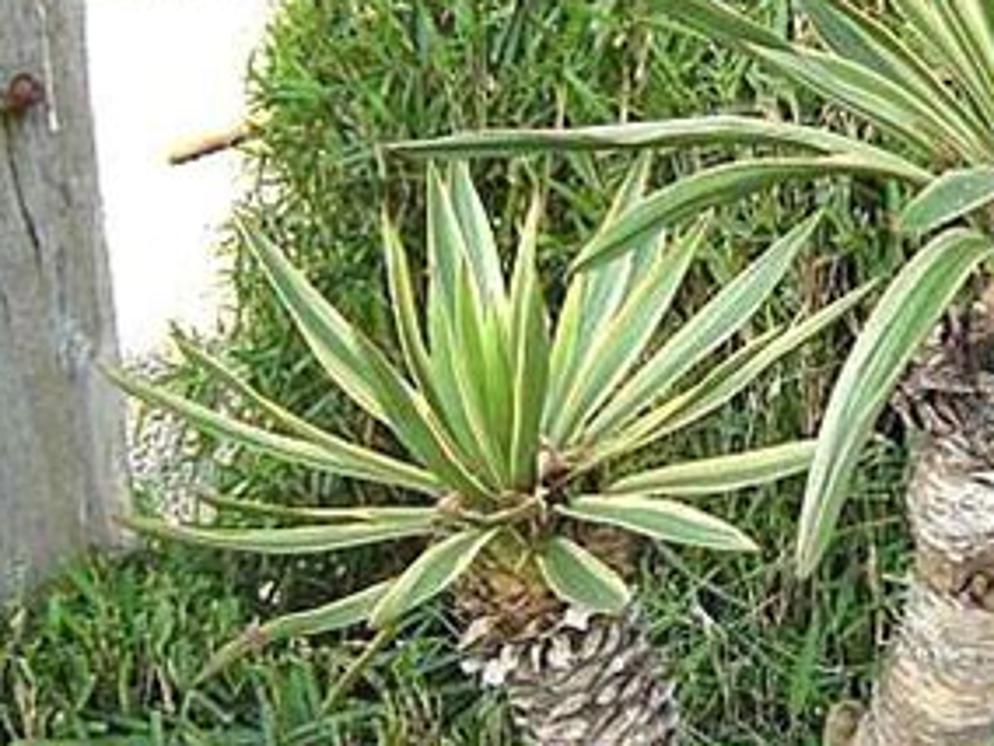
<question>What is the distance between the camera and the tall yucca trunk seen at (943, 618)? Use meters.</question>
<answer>1.989</answer>
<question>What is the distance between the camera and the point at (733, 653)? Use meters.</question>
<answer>2.579</answer>
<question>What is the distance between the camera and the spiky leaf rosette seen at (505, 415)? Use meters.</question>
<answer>2.017</answer>
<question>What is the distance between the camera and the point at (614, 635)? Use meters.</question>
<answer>2.064</answer>
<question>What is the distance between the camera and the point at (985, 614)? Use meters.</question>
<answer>1.975</answer>
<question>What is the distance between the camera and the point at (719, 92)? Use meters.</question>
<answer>2.631</answer>
